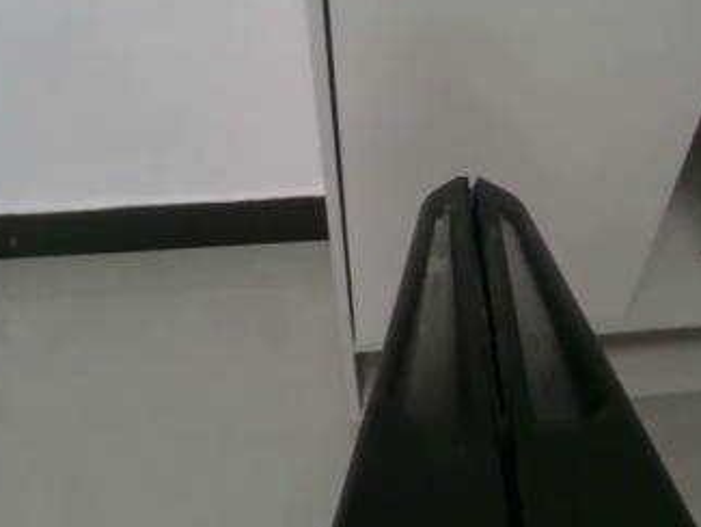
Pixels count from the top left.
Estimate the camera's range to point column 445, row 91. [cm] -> Close to 35.8 cm.
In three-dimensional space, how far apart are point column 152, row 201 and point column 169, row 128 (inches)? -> The distance is about 3.5 in.
